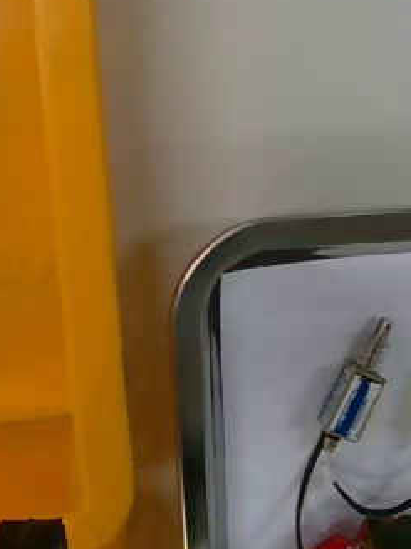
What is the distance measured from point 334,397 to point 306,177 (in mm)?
95

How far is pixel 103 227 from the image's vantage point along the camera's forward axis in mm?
196

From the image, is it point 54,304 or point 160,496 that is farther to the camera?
point 160,496

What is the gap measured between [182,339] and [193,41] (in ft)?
0.374

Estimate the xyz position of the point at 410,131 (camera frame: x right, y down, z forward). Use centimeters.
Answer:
(8.5, -6.0, 27.0)

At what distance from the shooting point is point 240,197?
267mm

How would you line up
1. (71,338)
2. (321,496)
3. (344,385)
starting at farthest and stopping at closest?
(321,496) > (344,385) > (71,338)

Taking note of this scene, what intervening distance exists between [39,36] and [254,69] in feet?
0.330

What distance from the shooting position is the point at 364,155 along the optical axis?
0.270 m

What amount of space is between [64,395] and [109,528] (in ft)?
0.235

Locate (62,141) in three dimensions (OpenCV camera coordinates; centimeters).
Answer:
(-4.1, -3.8, 18.8)

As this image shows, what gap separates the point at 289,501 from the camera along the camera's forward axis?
303mm

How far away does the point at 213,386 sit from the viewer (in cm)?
27.1

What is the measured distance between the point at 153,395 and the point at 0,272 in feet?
0.265

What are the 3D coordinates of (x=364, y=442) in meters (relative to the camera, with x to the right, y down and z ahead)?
(0.072, 0.075, 0.301)

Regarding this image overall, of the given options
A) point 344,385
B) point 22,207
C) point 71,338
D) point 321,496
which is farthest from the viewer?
point 321,496

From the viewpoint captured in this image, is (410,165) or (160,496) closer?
(410,165)

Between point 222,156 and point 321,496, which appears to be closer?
point 222,156

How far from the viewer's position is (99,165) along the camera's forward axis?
0.191m

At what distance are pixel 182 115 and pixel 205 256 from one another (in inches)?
2.30

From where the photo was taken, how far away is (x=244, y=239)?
0.790 ft

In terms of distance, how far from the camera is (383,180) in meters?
0.273

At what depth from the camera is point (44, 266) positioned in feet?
0.864
